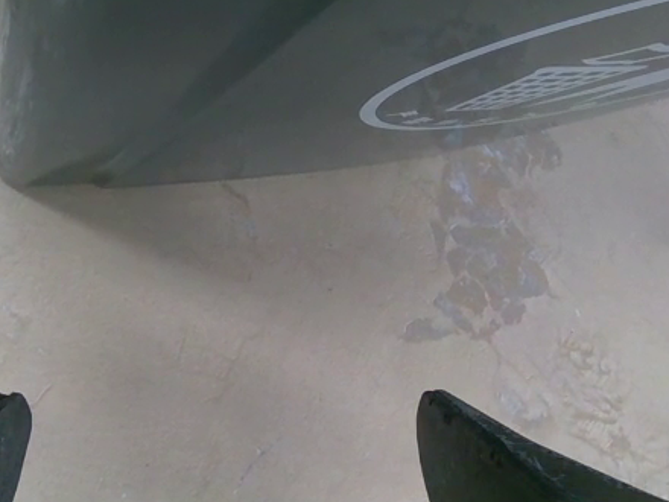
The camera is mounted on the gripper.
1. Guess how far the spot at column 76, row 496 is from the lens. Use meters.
About 0.27 meters.
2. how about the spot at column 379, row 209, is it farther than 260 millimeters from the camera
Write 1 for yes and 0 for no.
1
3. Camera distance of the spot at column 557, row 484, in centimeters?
About 9 centimeters.
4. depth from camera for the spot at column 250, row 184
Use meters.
About 0.33 meters.
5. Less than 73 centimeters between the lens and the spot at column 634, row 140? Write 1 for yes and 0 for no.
1
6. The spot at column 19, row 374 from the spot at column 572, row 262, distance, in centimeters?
About 34 centimeters.
